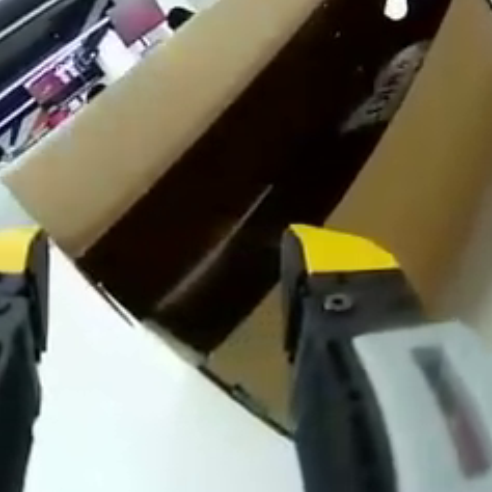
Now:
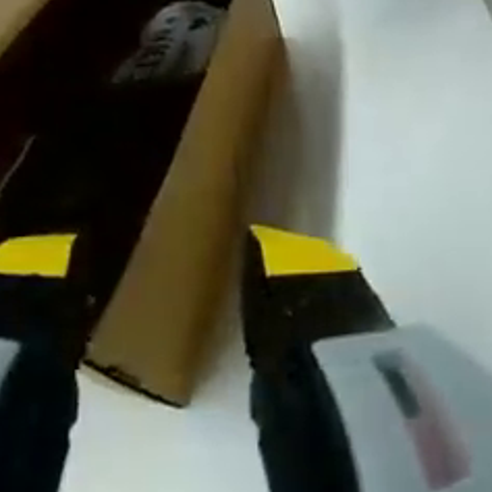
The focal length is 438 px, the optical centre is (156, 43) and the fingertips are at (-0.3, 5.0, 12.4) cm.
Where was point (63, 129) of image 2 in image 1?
[297, 177]
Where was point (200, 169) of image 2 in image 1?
[391, 198]
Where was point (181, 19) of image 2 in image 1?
[411, 61]
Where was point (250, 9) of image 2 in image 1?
[467, 35]
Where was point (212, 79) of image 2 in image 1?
[409, 107]
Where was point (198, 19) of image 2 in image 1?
[422, 57]
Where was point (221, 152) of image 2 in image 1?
[424, 181]
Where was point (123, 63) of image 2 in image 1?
[355, 110]
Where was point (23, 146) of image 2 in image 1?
[258, 195]
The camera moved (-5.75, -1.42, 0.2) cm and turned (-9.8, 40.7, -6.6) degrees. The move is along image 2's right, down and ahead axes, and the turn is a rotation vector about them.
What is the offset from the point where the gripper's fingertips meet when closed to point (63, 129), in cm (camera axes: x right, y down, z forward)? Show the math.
In image 1: (297, 177)
Lens distortion: too large to triangulate
Depth: about 27.7 cm
Right of the camera: about -6.1 cm
Down from the camera: about 5.6 cm
From the fingertips = (right, down, depth) - fingertips = (-6.1, 5.6, 27.7) - (-0.3, 5.0, 12.4) = (-5.8, 0.6, 15.3) cm
Between the fingers? no
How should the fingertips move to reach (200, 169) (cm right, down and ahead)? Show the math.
In image 1: (391, 198)
Lens distortion: too large to triangulate
Depth: about 18.8 cm
Right of the camera: about 1.9 cm
Down from the camera: about 5.6 cm
From the fingertips = (right, down, depth) - fingertips = (1.9, 5.6, 18.8) - (-0.3, 5.0, 12.4) = (2.2, 0.6, 6.4) cm
Between the fingers? no
